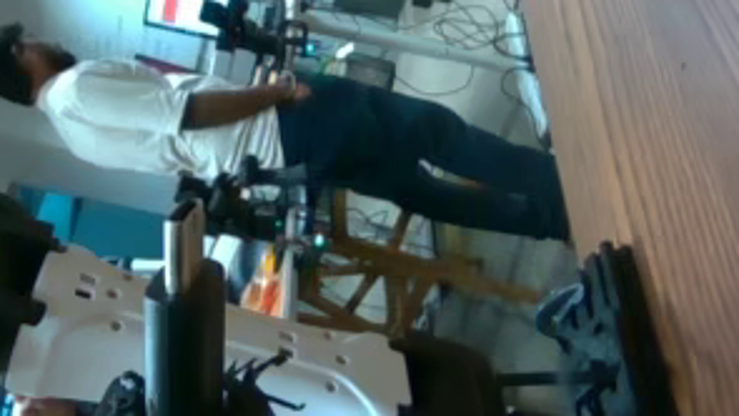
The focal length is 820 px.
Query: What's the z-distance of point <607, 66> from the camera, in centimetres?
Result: 64.9 cm
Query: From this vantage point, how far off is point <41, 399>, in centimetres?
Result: 37.3 cm
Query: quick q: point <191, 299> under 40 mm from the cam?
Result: no
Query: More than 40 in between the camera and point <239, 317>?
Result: no
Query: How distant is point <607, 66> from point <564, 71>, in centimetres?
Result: 6.3 cm
